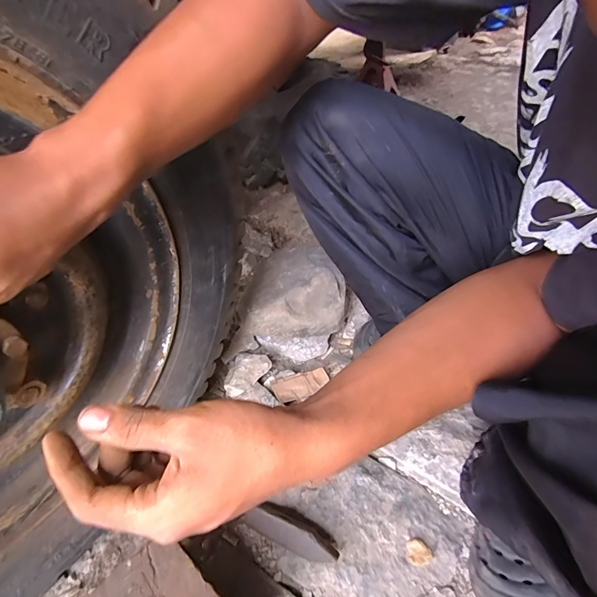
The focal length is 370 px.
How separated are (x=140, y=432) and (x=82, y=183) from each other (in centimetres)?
15.3

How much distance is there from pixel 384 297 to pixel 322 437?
0.328m

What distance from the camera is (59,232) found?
222 mm

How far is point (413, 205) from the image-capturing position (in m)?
0.410

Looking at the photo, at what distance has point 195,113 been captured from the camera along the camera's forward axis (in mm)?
265

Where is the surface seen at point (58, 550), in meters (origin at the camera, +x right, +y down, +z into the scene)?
(-0.267, 0.280, 0.409)

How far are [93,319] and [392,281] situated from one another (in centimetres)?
35.3

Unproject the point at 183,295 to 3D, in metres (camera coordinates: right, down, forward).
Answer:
(-0.141, -0.004, 0.454)

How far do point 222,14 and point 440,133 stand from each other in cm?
27.2

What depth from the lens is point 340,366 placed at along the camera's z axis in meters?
0.678

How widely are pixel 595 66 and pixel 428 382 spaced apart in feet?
0.624

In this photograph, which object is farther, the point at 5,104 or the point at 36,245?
the point at 5,104

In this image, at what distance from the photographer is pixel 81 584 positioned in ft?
1.502

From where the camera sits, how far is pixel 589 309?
9.28 inches

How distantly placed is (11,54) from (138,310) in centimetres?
26.8

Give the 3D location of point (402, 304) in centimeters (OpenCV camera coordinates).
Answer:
(14.3, 0.8, 50.5)

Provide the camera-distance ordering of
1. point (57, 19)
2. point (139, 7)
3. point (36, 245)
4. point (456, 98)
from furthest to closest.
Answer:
1. point (456, 98)
2. point (139, 7)
3. point (57, 19)
4. point (36, 245)

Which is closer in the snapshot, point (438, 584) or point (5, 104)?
point (5, 104)

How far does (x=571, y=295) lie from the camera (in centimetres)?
25.2

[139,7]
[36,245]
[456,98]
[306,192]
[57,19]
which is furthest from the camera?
[456,98]

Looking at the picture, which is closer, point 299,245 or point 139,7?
point 139,7

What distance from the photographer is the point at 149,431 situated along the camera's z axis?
194 mm

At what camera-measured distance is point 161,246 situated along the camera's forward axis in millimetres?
408
